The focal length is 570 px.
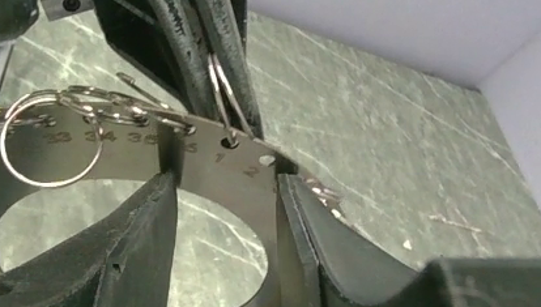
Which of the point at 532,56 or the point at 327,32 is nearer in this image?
the point at 327,32

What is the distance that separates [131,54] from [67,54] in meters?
0.41

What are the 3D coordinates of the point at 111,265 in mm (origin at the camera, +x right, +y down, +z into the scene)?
(-24, 17, 87)

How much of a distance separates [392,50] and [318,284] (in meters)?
0.85

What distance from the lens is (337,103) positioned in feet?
2.38

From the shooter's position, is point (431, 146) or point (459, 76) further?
point (459, 76)

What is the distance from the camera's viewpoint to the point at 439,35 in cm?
87.1

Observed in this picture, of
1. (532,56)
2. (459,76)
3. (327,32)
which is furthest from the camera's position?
(459,76)

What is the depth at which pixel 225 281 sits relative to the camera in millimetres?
488

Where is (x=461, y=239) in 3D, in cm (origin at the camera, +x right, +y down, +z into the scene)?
(22.4, 10.0, 67.9)

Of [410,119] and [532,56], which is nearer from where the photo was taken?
[410,119]

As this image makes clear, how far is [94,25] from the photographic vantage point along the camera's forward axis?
1.950 ft

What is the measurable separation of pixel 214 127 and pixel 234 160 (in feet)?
0.03

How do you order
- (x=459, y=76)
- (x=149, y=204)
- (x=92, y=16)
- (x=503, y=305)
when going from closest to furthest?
(x=503, y=305)
(x=149, y=204)
(x=92, y=16)
(x=459, y=76)

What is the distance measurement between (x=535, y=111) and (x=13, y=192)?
854 millimetres

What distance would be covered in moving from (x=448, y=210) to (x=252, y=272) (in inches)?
11.97

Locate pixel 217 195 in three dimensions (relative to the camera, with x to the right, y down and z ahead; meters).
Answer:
(-0.014, 0.011, 0.152)

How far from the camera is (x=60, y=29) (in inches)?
22.35

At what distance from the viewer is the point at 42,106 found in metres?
0.14

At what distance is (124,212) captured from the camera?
0.12 meters

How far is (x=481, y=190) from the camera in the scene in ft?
2.51

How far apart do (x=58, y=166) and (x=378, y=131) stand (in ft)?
2.03

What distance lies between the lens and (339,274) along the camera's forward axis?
80mm
